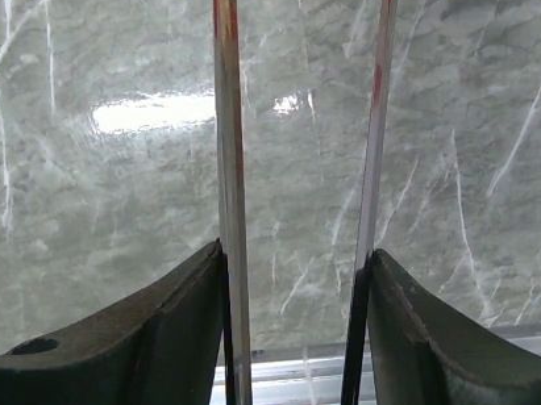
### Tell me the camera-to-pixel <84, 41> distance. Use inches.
10.8 in

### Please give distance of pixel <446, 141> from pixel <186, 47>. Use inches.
5.9 in

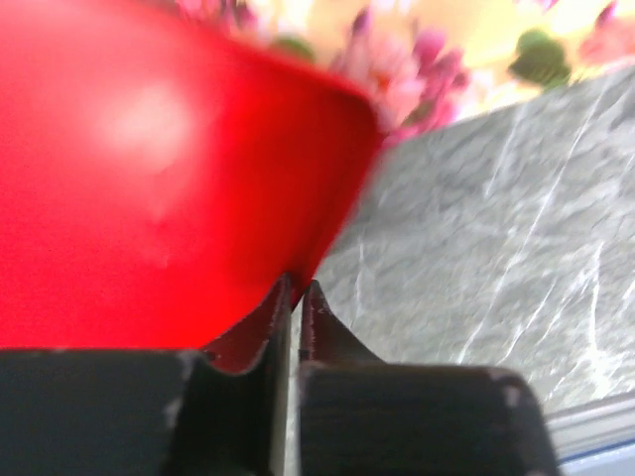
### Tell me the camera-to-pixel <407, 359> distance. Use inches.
8.3 in

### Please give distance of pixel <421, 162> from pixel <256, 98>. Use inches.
2.6 in

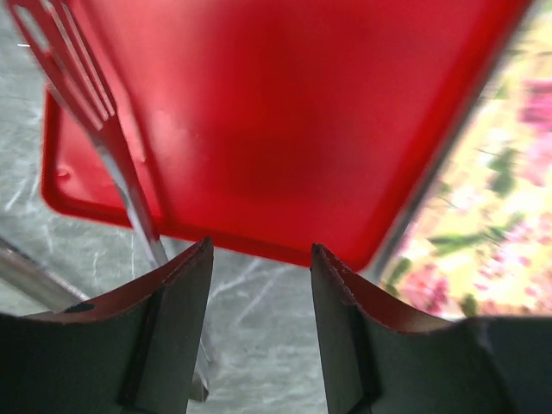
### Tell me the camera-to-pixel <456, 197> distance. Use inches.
8.7 in

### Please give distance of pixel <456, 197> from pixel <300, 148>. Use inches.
4.4 in

